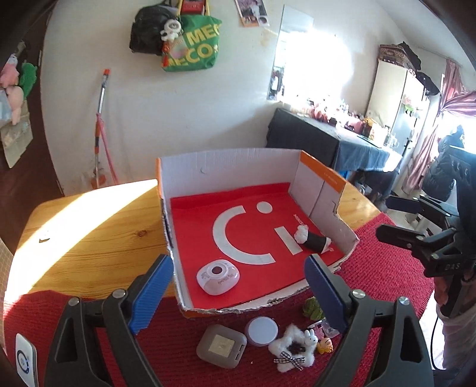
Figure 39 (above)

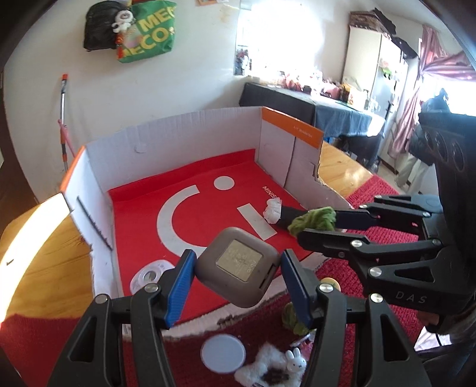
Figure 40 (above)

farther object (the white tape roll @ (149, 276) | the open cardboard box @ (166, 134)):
The open cardboard box
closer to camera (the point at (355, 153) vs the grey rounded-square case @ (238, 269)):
The grey rounded-square case @ (238, 269)
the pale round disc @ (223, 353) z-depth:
12 cm
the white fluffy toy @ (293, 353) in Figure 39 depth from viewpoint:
16 cm
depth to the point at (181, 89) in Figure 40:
99 cm
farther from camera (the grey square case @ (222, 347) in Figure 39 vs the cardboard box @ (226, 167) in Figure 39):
The cardboard box
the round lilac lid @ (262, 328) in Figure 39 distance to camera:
18 cm
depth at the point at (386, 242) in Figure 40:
22 cm
